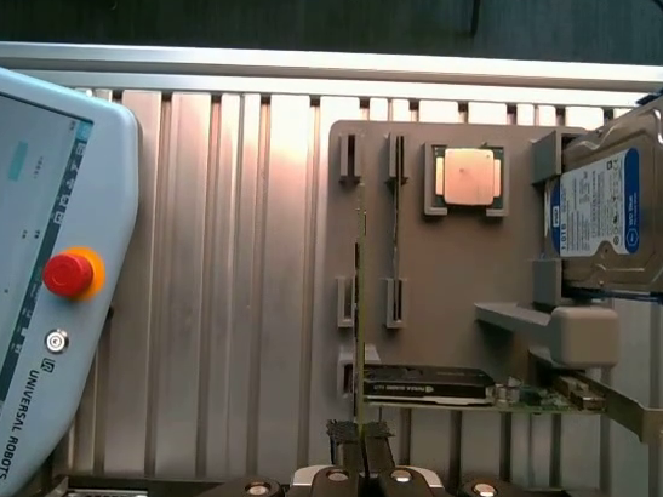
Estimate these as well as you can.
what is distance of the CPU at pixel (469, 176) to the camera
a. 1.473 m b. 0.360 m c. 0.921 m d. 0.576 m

b.

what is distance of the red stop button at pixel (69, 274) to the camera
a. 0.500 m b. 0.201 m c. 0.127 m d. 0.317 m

d.

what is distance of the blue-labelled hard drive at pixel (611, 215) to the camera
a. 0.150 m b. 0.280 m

b.

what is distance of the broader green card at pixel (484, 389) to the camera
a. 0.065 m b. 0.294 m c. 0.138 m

b.

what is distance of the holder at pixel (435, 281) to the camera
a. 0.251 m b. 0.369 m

b.

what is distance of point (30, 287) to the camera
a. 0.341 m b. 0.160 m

a.

